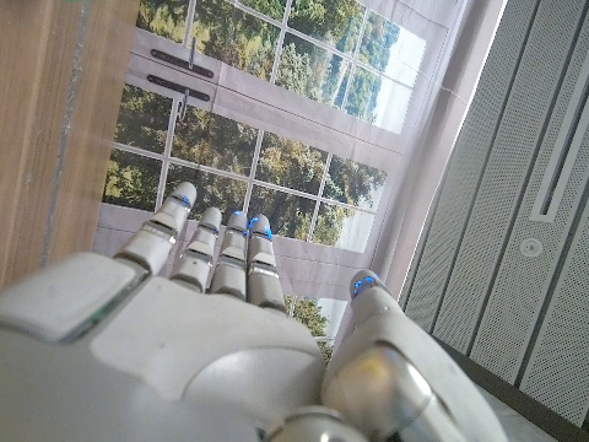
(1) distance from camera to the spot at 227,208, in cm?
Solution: Somewhere near 66.1 centimetres.
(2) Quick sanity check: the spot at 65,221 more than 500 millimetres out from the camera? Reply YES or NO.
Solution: NO
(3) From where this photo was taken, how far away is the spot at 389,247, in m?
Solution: Roughly 0.873 metres.
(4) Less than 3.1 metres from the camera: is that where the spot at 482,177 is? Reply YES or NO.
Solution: YES
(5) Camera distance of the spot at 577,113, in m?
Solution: Depth: 1.188 metres.
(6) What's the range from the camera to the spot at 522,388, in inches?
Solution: 44.7 inches, roughly.
